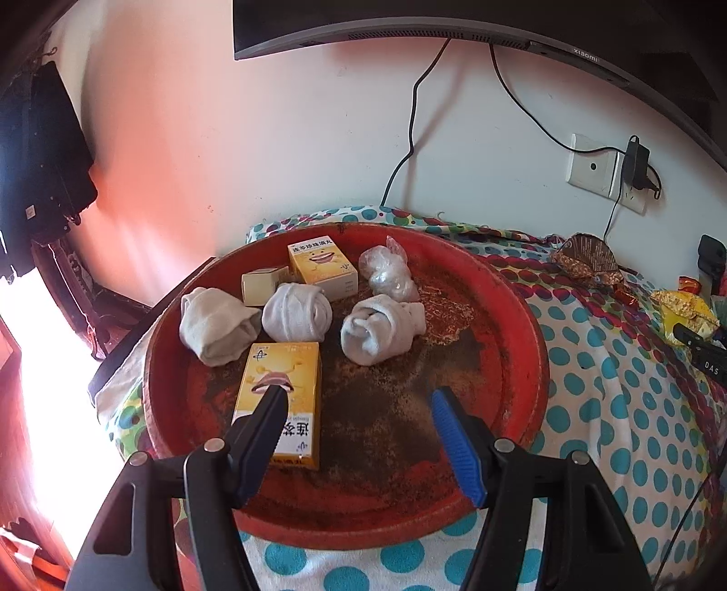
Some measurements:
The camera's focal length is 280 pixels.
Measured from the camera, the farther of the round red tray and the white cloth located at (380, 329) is the white cloth.
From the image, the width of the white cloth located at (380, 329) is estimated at 1.9 in.
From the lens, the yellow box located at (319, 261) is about 10.9 in away.
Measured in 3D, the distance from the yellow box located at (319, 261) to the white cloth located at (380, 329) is 4.4 in.
